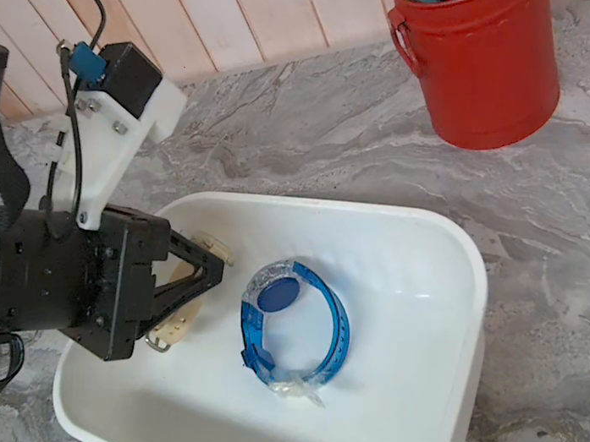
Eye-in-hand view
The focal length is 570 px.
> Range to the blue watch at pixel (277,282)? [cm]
roughly 36.7 centimetres
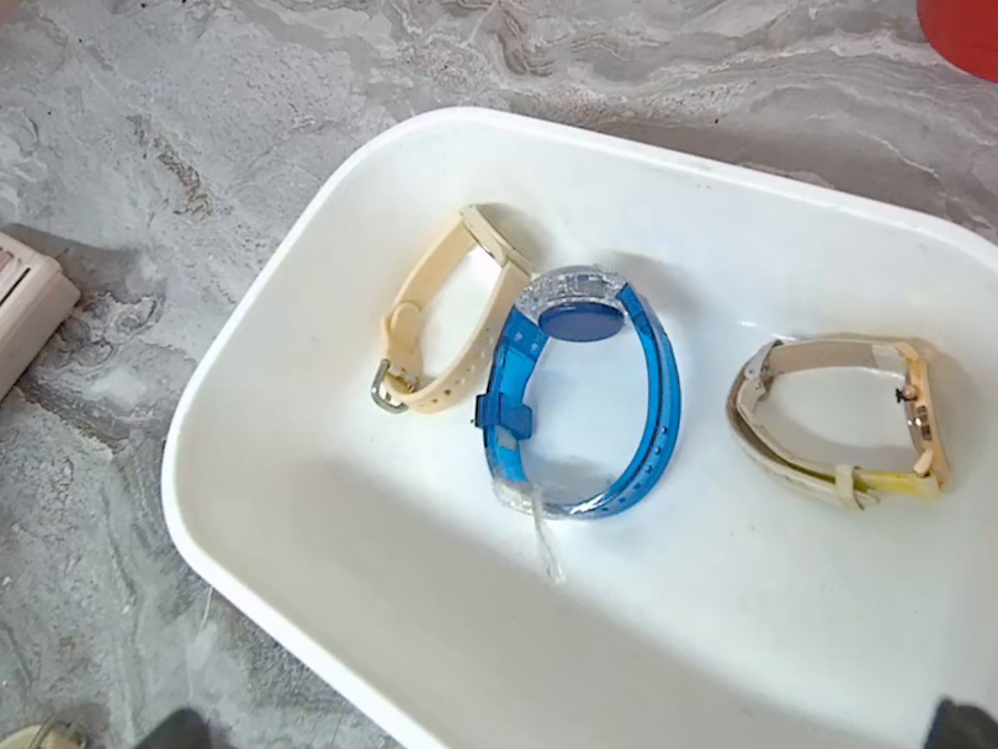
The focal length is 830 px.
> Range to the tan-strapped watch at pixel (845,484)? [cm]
roughly 23.6 centimetres
